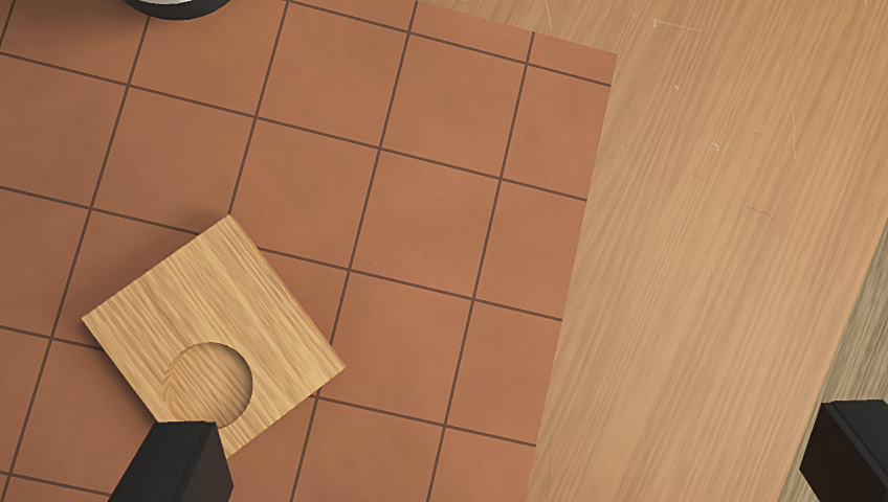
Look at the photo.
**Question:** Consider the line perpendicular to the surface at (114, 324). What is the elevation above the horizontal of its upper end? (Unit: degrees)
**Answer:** 90

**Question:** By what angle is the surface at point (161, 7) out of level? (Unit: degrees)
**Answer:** 90

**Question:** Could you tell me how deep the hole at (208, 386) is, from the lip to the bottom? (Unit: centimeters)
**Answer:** 0.8

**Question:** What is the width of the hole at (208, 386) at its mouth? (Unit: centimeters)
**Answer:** 3.5

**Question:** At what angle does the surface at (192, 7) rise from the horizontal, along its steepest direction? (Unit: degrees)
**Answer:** 90

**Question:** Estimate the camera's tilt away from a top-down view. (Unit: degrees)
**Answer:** 8

